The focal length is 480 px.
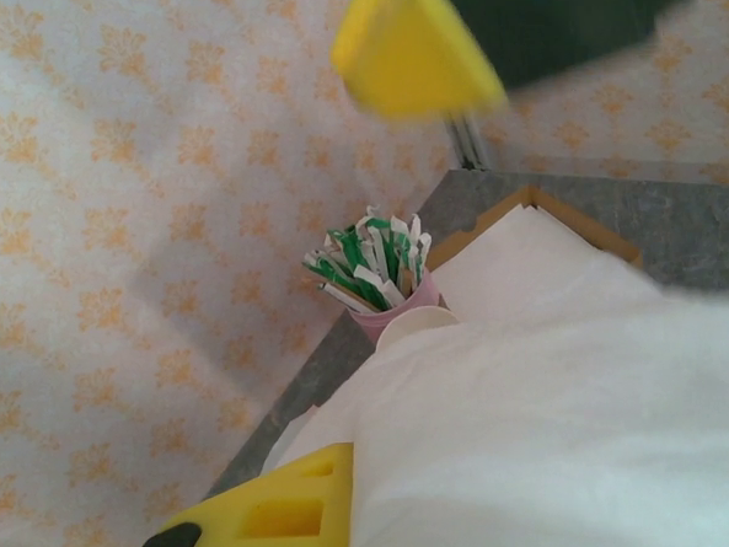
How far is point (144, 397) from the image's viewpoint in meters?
0.60

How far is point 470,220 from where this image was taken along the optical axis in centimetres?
80.8

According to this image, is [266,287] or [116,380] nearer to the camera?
[116,380]

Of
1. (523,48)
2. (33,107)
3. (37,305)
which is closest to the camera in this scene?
(523,48)

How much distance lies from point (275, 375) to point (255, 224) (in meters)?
0.24

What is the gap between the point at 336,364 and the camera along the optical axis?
0.72 meters

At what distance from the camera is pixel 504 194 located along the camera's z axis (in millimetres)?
813

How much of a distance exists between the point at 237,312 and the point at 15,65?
14.39 inches

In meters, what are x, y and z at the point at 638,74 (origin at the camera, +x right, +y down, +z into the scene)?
(0.370, -0.269, 0.654)

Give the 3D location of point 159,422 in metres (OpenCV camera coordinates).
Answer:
(-0.266, 0.193, 0.617)

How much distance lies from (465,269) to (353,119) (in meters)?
0.29

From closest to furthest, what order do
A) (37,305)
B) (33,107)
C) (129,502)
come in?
(33,107) → (37,305) → (129,502)

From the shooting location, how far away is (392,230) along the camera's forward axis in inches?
20.91

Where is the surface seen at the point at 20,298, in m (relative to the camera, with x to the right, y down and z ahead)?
(-0.351, 0.025, 0.486)

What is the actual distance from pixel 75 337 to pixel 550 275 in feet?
1.88

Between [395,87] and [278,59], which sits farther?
[278,59]

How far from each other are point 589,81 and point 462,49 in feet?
2.35

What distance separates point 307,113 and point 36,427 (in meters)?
0.51

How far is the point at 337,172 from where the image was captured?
74.7 cm

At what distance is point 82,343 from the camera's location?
1.758ft

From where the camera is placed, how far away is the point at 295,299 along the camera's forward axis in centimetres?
73.7

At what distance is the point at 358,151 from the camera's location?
76.8cm

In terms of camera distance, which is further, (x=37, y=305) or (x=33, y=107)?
(x=37, y=305)
